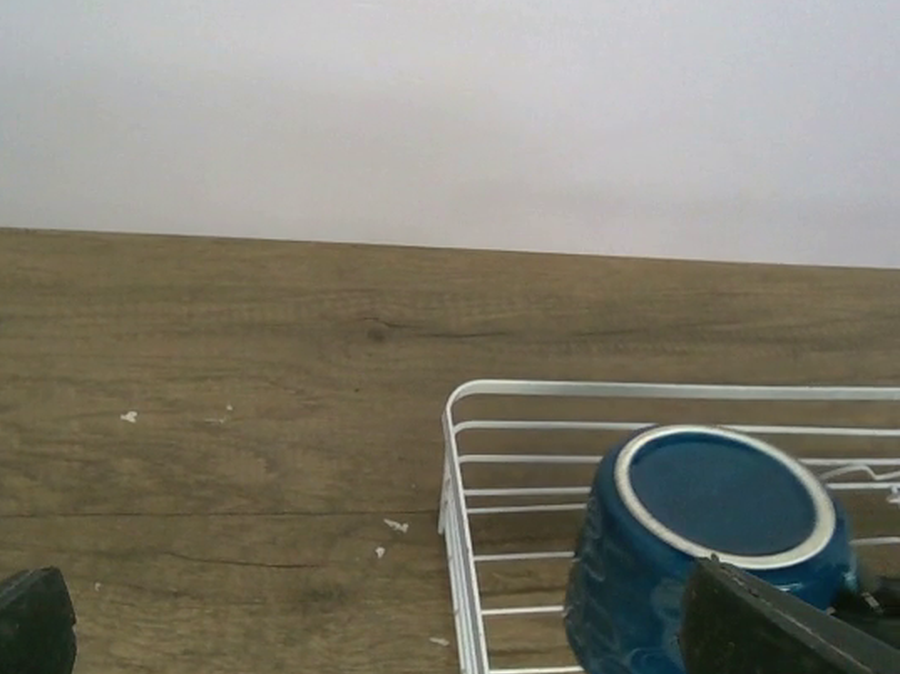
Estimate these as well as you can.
### To hold on to the dark blue mug for as long as possible while panning, which way should the camera go, left or right?
A: right
B: left
A

### Taking max over x of the image's centre point and the dark blue mug, which would be picked, the object or the centre?
A: the object
B: the centre
A

